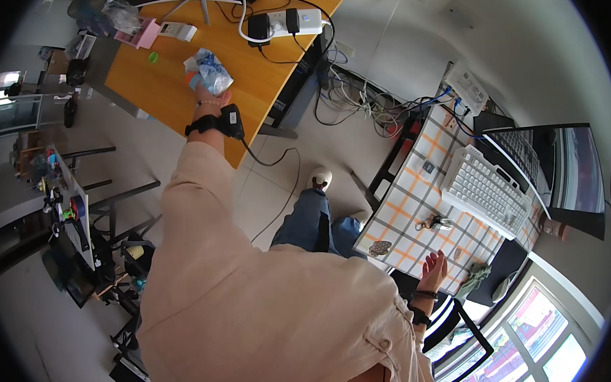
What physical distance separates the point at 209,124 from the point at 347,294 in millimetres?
342

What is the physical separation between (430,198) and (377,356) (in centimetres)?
43.8

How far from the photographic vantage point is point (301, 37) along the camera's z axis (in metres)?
0.410

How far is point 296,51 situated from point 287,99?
0.232 metres

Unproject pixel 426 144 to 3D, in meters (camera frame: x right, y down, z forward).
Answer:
(0.299, -0.116, 0.459)

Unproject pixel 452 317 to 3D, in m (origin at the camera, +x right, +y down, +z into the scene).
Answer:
(0.675, 0.576, 0.673)

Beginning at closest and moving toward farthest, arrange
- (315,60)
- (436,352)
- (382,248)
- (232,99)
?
(232,99) → (382,248) → (315,60) → (436,352)

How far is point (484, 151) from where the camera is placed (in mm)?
410

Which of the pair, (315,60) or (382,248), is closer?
(382,248)

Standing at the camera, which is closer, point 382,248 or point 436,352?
point 382,248

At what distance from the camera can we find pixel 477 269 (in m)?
0.480

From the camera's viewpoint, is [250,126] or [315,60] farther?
[315,60]

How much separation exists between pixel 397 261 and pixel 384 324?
1.209 feet

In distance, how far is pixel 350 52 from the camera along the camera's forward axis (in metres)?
0.756

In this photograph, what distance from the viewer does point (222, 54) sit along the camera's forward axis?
17.60 inches

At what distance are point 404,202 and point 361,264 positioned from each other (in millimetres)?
278

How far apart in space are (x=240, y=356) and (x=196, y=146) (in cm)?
31.4

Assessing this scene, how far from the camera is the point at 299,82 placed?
649mm

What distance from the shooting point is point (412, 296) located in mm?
416

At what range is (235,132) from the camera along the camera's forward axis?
1.191ft

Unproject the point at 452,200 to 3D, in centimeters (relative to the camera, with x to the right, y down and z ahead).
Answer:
(39.2, 2.5, 47.1)

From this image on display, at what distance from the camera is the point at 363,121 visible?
1.079 m

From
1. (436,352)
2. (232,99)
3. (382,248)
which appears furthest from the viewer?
(436,352)
